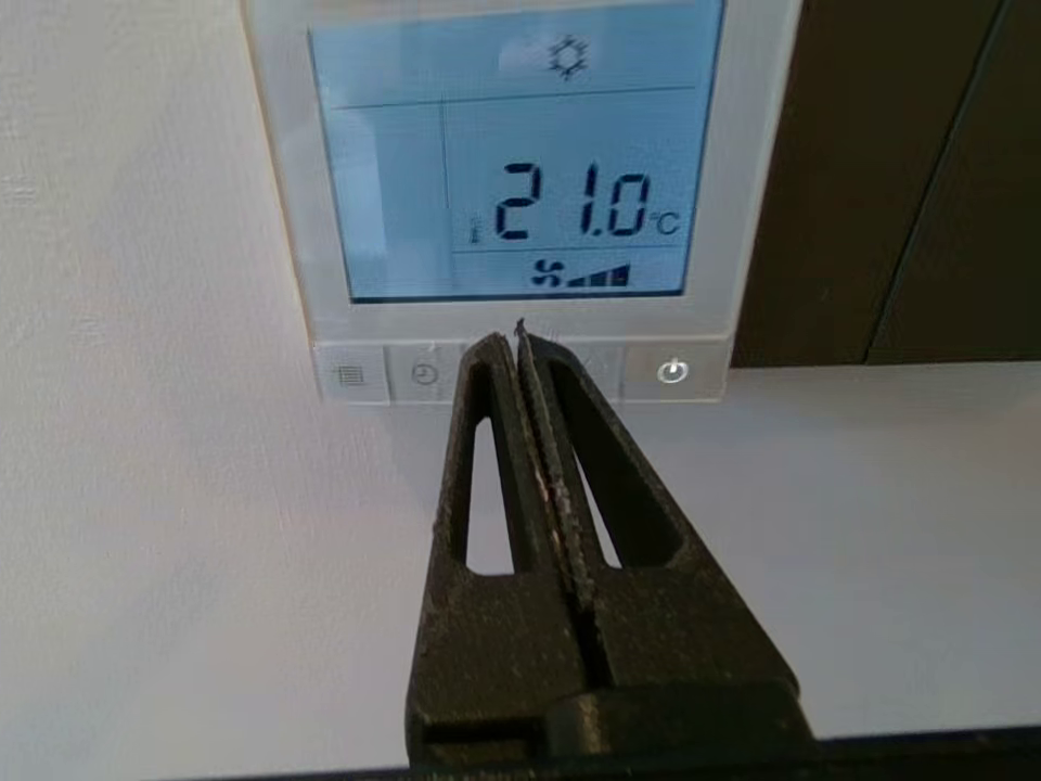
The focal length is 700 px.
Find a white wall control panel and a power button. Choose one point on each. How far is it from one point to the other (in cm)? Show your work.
White wall control panel: at (516, 174), depth ≈ 12.4 cm
Power button: at (673, 371), depth ≈ 14.2 cm
Offset in the image plane ≈ 4.9 cm
Depth offset = 14.2 − 12.4 = 1.8 cm
Total distance = √(offset in the image plane² + depth offset²) = √(4.9² + 1.8²) = 5.2 cm
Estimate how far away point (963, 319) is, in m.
0.14
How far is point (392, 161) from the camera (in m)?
0.12
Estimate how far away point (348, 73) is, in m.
0.12
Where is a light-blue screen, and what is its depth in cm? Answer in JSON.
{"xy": [396, 162], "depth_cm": 12.4}
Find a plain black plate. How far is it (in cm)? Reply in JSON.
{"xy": [915, 173], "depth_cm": 12.1}
